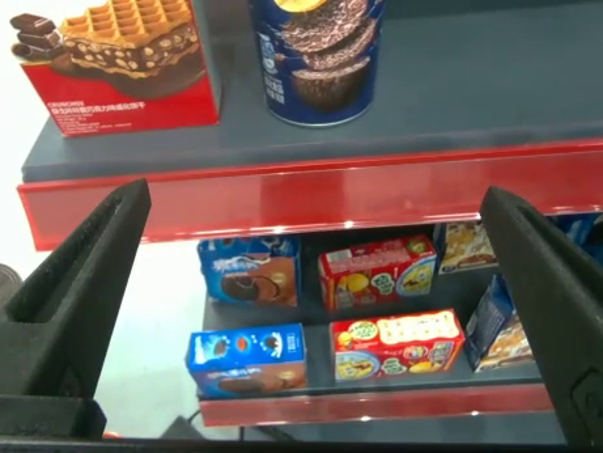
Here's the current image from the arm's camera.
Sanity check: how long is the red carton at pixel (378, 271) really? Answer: Maybe 0.14 m.
